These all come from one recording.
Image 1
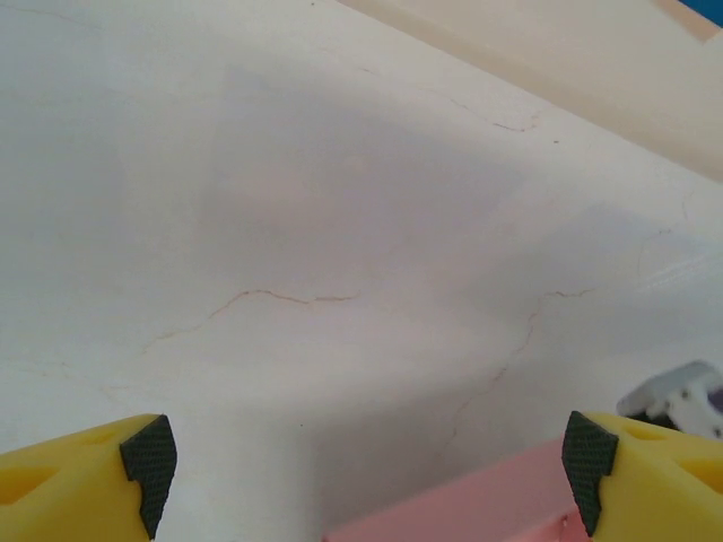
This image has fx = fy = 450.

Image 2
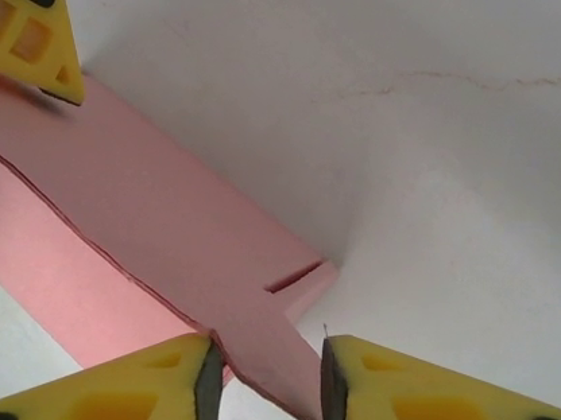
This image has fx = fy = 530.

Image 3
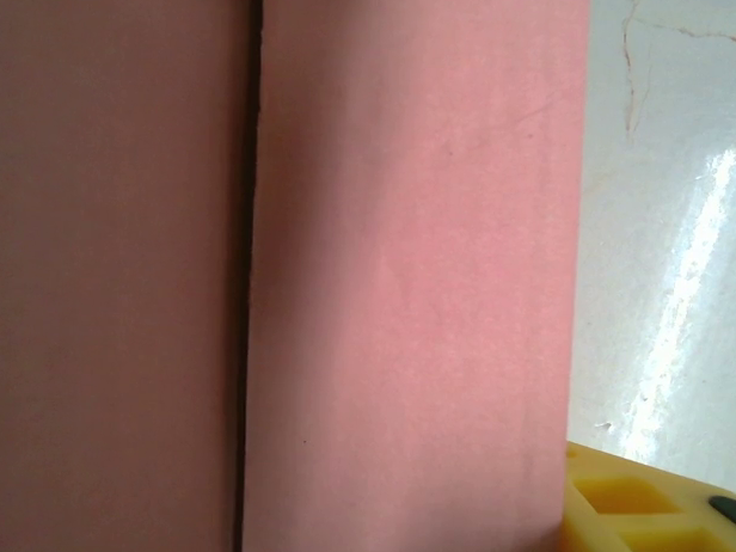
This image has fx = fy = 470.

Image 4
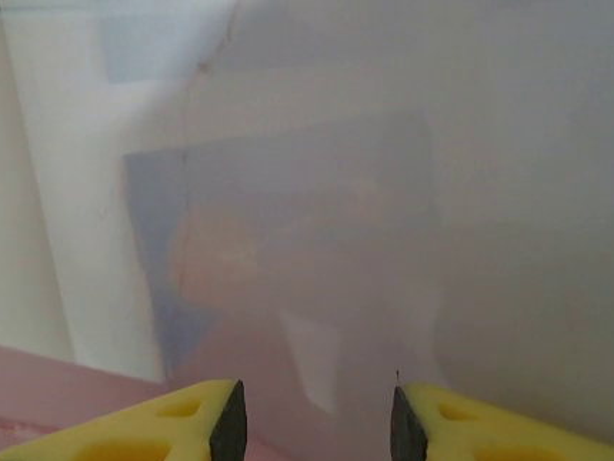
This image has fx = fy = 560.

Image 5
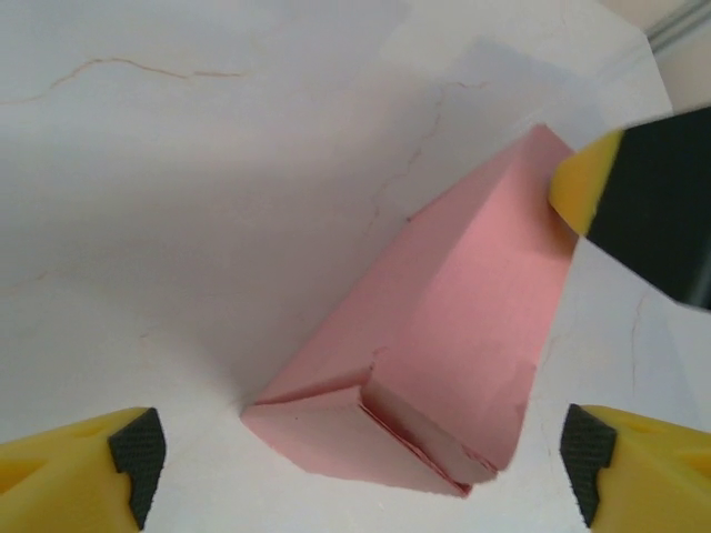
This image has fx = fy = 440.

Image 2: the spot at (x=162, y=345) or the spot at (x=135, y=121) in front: spot at (x=162, y=345)
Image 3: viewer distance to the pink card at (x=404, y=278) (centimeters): 5.4
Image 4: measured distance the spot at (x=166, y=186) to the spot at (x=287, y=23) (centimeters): 12.0
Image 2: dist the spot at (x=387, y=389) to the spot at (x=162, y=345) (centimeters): 3.5
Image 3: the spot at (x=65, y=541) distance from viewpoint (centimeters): 5.3
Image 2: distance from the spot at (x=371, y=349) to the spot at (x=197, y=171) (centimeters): 14.5
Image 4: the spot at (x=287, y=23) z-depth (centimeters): 11.7
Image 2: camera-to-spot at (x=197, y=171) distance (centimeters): 21.7
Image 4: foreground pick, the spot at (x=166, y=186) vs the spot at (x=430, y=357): spot at (x=430, y=357)
